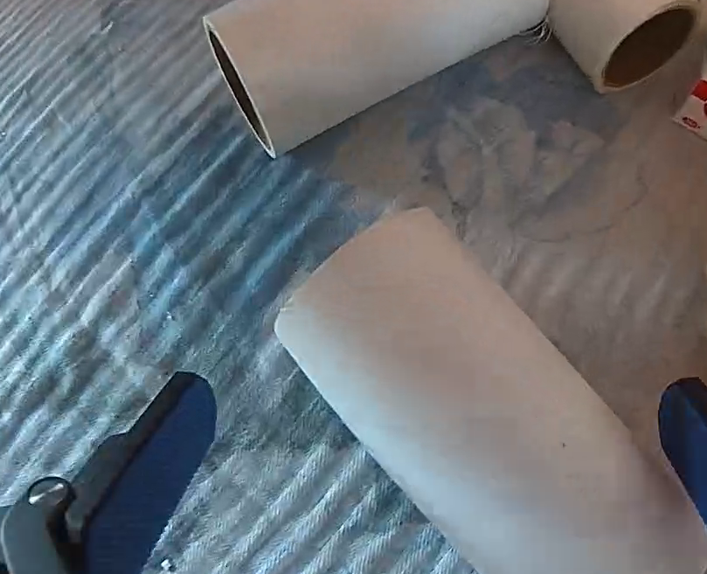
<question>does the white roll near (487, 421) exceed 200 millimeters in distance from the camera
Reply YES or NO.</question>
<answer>NO</answer>
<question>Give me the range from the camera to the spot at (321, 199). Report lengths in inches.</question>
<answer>Its depth is about 6.1 inches.</answer>
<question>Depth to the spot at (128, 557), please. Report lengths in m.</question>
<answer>It's roughly 0.079 meters from the lens.</answer>
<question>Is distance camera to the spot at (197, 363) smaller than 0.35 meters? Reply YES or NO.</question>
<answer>YES</answer>
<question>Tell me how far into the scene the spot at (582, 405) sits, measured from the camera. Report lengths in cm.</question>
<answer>Estimated at 9.7 centimeters.</answer>
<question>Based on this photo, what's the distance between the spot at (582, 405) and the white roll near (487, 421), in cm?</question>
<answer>2.1 centimeters or so.</answer>
